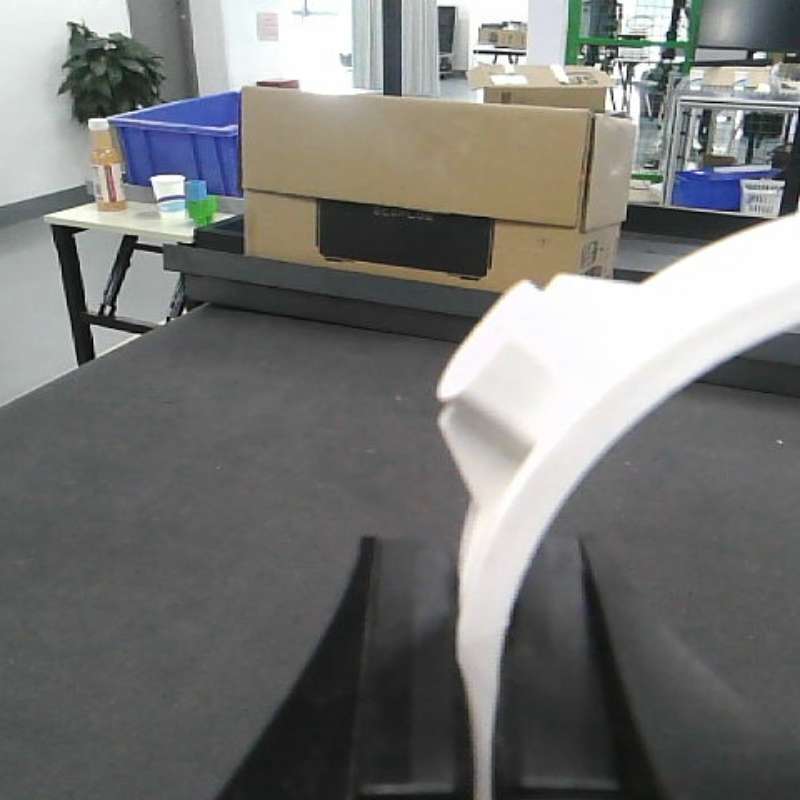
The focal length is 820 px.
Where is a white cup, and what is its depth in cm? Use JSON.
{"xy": [169, 187], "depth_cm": 169.2}
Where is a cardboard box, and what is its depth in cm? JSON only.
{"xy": [475, 195], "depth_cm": 98.3}
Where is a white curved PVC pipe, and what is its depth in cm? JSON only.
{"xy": [569, 362], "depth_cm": 8.9}
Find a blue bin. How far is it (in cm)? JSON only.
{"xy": [187, 137], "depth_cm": 174.0}
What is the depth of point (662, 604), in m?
0.61
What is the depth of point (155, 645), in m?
0.56
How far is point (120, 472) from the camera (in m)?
0.75
